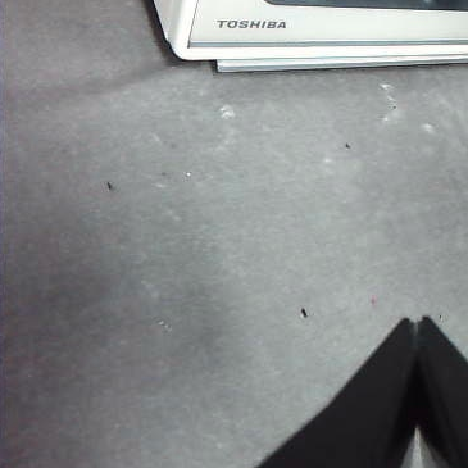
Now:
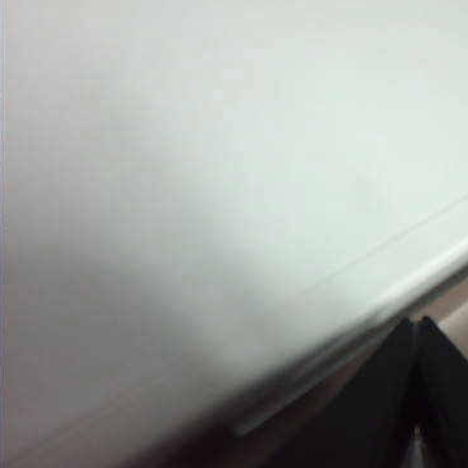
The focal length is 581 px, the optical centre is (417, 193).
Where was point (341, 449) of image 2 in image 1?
on the gripper
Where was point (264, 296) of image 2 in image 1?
out of view
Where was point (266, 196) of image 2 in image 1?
out of view
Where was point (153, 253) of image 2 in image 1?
out of view
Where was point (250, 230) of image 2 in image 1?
out of view
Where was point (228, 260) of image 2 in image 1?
out of view
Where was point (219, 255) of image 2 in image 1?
out of view
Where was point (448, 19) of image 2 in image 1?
out of view
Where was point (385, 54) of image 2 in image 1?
out of view
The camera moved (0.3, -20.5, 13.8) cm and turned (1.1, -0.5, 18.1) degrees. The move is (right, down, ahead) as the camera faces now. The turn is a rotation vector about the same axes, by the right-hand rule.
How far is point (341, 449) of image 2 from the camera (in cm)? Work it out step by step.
Match in image 1: it moves with the camera, so can't triangulate
Estimated depth ≈ 7.5 cm
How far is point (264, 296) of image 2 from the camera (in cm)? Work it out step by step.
Match in image 1: out of view, so can't triangulate
Estimated depth ≈ 13.1 cm
